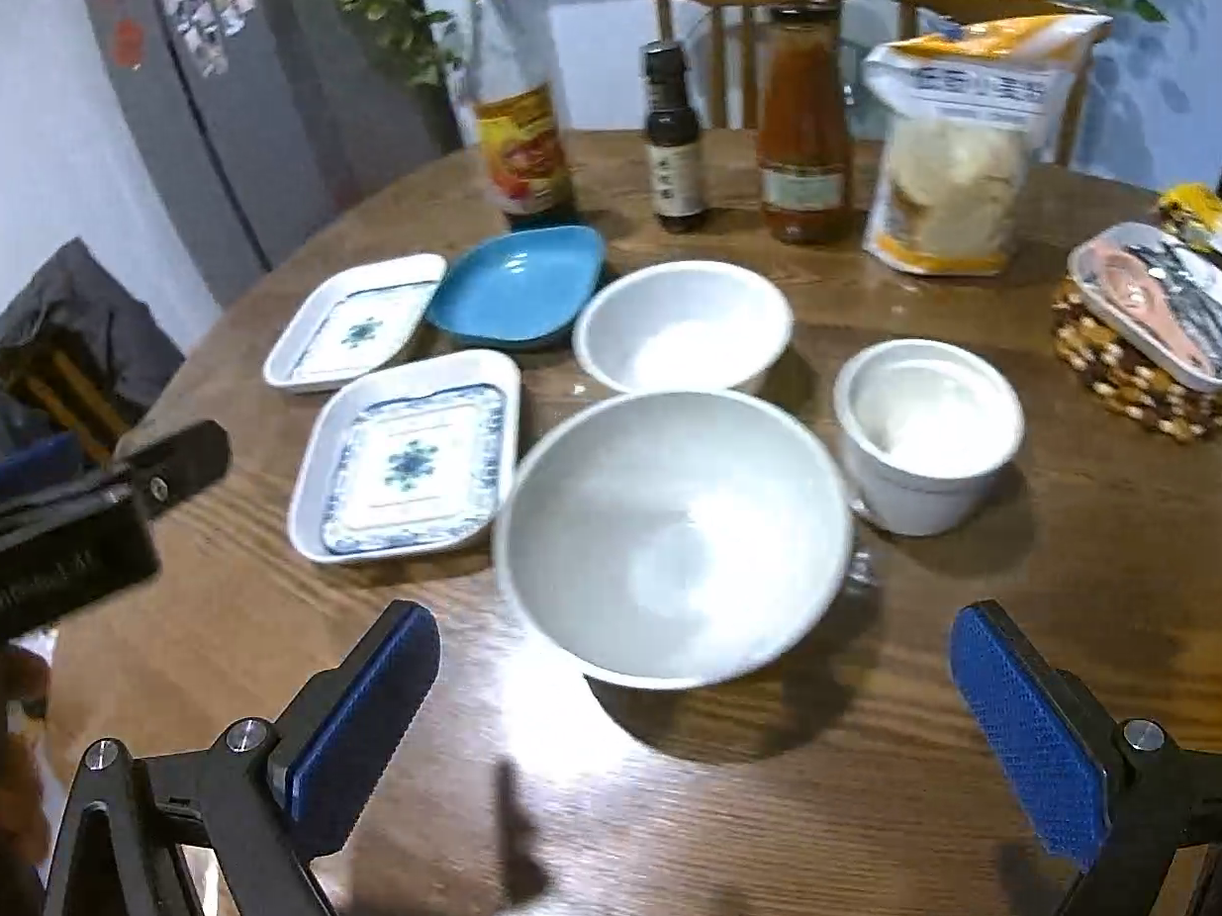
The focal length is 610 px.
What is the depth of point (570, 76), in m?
1.41
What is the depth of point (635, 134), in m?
0.65
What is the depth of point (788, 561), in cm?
26.3
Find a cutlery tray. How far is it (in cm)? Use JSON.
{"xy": [1156, 334], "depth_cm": 30.6}
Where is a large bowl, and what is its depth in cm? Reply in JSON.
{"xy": [673, 534], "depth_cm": 30.2}
